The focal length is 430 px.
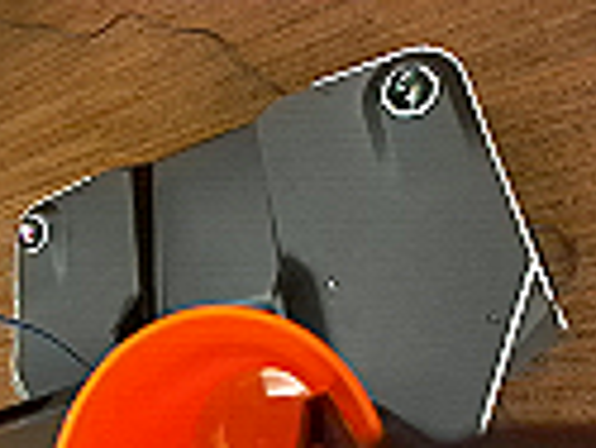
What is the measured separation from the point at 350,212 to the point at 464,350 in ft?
0.542

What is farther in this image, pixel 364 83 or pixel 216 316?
pixel 364 83

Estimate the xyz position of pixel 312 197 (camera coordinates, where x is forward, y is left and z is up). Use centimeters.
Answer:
(46.3, -1.5, 2.8)

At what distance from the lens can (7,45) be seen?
3.121 feet

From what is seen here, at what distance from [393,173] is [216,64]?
1.613ft

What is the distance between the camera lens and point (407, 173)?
0.433 m

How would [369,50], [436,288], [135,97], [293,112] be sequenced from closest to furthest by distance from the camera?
1. [436,288]
2. [293,112]
3. [369,50]
4. [135,97]

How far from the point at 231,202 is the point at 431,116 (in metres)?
0.257

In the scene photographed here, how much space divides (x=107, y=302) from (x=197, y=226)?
0.499 ft

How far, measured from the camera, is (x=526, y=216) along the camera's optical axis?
48.4cm

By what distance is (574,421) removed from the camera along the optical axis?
58.7 cm

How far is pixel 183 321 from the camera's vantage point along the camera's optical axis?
0.445 feet

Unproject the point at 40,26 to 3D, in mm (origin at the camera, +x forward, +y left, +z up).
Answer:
(911, 562, 433)

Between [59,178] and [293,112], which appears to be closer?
[293,112]

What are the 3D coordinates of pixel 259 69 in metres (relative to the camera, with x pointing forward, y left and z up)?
(0.743, 0.066, 0.269)

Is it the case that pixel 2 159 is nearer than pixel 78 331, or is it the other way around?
pixel 78 331

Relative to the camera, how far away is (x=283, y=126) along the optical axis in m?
0.495

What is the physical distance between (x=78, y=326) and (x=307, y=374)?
521mm

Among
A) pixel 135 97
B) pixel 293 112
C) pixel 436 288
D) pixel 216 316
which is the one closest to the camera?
pixel 216 316

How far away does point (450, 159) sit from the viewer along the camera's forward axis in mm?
422

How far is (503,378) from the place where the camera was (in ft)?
1.245

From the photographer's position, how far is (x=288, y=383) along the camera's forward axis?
0.479 ft

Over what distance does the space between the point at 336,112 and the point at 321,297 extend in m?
0.201
